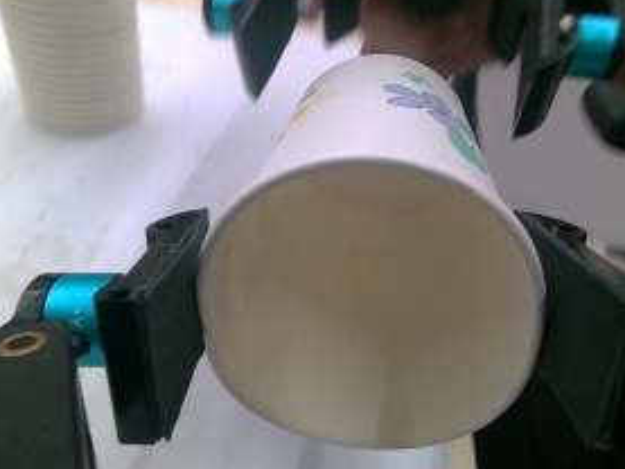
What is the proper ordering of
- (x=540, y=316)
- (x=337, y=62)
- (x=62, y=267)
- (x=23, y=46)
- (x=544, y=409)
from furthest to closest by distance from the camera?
(x=337, y=62), (x=544, y=409), (x=23, y=46), (x=62, y=267), (x=540, y=316)

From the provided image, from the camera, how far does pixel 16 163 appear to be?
0.890 feet

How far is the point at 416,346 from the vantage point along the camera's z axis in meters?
0.099

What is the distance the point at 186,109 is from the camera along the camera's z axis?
336 millimetres

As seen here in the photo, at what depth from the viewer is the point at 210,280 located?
87 millimetres

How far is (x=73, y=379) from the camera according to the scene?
0.205 feet

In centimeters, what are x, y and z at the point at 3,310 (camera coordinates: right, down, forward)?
(-12.8, 3.1, 20.2)

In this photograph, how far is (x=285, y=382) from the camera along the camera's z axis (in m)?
0.095

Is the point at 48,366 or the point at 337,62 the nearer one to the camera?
the point at 48,366

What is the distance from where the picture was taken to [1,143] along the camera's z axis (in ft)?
0.927

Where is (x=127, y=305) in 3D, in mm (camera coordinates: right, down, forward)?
(-26, 10, 69)

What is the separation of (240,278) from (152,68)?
327 millimetres

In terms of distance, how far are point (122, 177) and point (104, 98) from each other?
0.052 metres

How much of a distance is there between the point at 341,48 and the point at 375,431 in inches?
16.46

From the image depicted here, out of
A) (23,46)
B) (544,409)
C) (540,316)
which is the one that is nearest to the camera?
(540,316)

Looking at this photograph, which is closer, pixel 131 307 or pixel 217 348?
pixel 131 307

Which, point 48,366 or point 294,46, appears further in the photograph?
point 294,46

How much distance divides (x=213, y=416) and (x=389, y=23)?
0.570ft

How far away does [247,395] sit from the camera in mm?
91

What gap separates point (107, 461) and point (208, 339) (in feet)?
0.346

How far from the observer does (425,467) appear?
17.7cm

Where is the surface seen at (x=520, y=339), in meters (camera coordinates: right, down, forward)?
(0.034, 0.017, 0.080)

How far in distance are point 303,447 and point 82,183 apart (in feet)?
0.602
